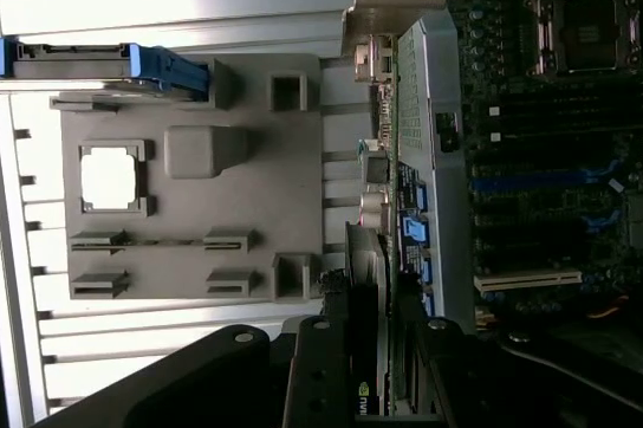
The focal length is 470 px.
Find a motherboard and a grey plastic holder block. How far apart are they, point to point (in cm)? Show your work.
Motherboard: at (590, 26), depth: about 37.3 cm
Grey plastic holder block: at (225, 283), depth: about 37.7 cm
Offset in the image plane: about 36.1 cm
Depth offset = 37.7 - 37.3 = 0.4 cm
Straight-line distance = sqrt(offset in the image plane^2 + depth offset^2) = sqrt(36.1^2 + 0.4^2) = 36.1 cm
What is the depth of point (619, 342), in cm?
34.7
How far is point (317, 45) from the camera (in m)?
0.393
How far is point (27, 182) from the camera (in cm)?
39.9
